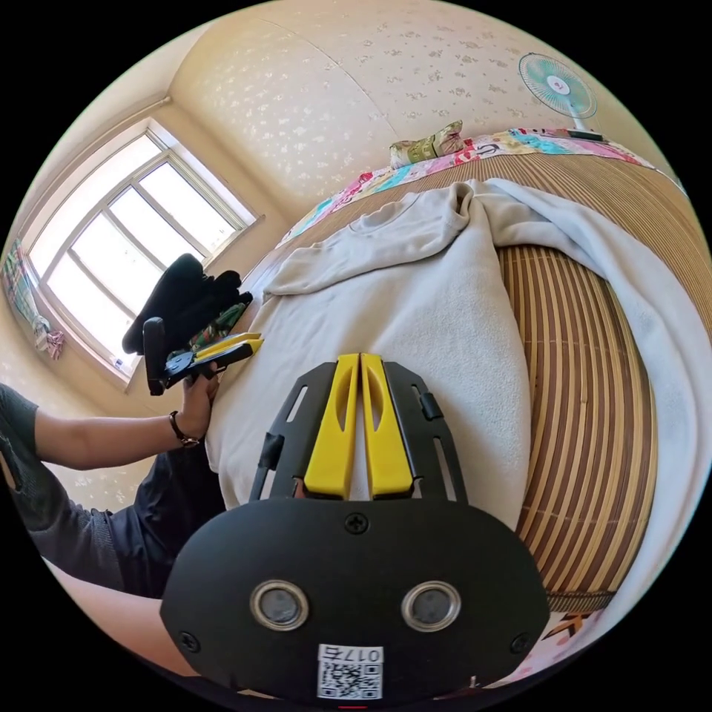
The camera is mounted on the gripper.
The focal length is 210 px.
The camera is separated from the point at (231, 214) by 157.8 cm.
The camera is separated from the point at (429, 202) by 29.7 cm.
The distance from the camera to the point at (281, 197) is 162.3 cm.
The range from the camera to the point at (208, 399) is 30.3 cm.
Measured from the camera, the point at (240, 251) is 155.4 cm away.
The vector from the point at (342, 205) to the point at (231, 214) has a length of 158.6 cm.
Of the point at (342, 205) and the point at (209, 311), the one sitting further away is the point at (342, 205).
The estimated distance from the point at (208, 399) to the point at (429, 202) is 52.3 cm.
